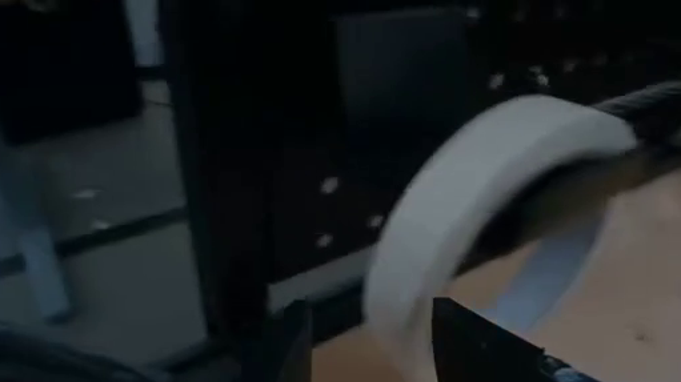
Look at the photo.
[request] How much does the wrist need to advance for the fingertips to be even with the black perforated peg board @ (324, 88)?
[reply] 0.06m
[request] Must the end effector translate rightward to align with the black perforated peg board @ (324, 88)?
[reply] no
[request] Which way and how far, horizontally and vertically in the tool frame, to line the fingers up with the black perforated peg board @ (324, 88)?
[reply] left 0.01m; up 0.05m
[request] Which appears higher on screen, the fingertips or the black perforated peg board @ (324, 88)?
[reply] the black perforated peg board @ (324, 88)
